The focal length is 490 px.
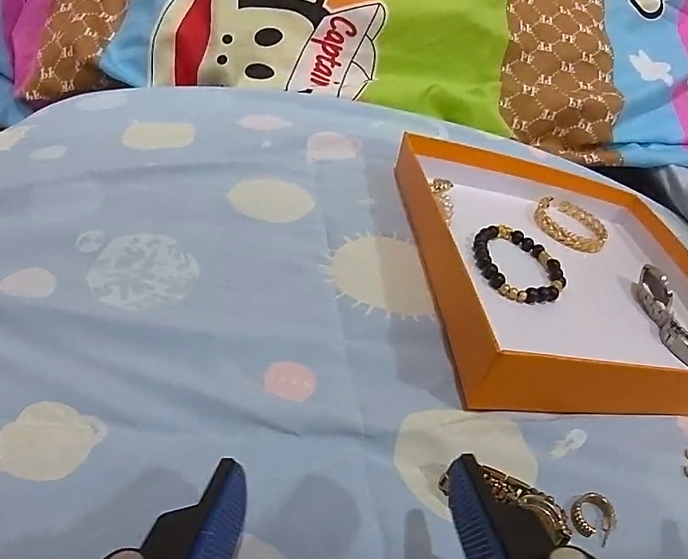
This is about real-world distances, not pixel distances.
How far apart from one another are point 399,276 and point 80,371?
152mm

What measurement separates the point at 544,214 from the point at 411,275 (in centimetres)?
14.0

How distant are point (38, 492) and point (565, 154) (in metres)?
0.520

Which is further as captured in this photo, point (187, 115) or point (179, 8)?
point (179, 8)

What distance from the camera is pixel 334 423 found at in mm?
166

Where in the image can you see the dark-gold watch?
(513, 499)

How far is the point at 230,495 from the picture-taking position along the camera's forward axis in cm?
9.7

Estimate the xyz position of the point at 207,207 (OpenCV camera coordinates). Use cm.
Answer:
(-7.3, -4.0, 25.8)

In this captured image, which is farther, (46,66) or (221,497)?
(46,66)

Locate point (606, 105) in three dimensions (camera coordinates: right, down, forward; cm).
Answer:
(28.0, -19.6, 45.7)

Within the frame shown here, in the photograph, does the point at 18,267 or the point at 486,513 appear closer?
the point at 486,513

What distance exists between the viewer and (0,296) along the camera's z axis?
18.0 cm

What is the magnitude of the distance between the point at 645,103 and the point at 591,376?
0.478 m

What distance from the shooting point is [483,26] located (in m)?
0.454

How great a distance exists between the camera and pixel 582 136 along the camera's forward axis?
47.5cm

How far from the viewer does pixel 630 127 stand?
479mm

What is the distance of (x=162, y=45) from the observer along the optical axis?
1.326ft

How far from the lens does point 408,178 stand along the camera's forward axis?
299 mm
